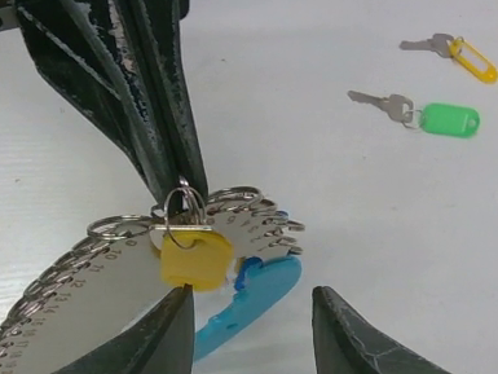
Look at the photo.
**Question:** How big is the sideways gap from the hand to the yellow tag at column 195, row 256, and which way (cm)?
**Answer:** That's 1.7 cm left.

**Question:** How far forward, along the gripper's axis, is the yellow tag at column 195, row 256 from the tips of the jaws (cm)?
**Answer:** About 1.1 cm along the axis.

